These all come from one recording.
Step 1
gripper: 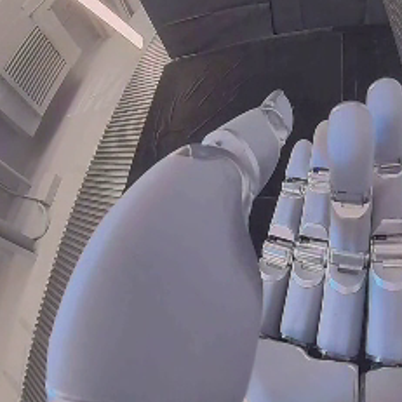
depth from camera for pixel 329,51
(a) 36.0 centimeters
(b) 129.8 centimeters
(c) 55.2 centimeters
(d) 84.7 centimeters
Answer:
d
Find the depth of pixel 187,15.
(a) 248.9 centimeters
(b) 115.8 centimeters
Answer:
b
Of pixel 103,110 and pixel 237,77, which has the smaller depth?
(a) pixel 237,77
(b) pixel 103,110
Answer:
a
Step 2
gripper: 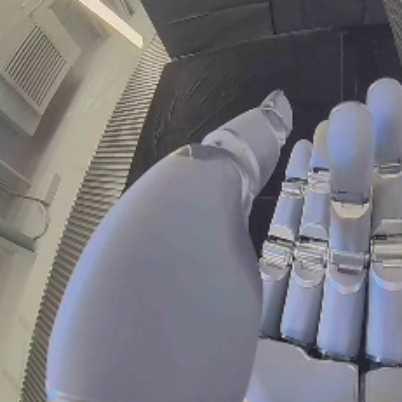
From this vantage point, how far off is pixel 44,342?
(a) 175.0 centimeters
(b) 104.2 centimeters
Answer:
b
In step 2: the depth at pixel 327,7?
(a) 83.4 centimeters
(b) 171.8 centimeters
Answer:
a
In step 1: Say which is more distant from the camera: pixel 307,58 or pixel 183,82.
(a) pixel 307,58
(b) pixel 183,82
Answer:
b
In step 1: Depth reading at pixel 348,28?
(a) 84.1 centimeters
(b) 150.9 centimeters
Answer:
a
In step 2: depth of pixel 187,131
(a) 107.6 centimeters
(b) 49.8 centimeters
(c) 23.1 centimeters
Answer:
a
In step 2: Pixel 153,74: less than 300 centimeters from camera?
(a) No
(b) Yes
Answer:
b
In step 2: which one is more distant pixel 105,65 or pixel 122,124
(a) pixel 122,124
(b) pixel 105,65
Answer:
b
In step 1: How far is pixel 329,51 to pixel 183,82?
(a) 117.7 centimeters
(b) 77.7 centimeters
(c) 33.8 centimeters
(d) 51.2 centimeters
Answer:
b
